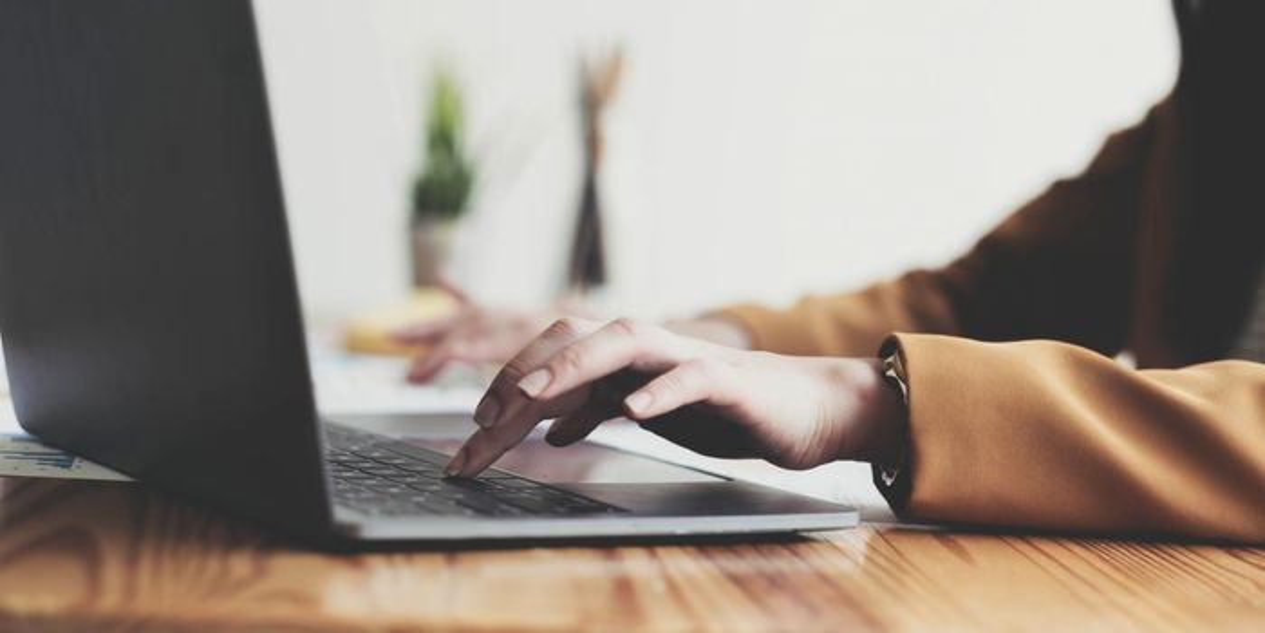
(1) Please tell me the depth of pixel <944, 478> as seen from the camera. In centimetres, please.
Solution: 79.9 centimetres
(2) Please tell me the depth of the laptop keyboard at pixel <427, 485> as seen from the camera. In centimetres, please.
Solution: 77.2 centimetres
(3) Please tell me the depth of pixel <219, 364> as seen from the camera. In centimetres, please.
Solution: 69.2 centimetres
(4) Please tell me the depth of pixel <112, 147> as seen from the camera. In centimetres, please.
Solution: 72.3 centimetres
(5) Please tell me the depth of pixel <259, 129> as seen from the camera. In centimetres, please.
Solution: 64.2 centimetres
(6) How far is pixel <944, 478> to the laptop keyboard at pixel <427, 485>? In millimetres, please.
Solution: 216 millimetres
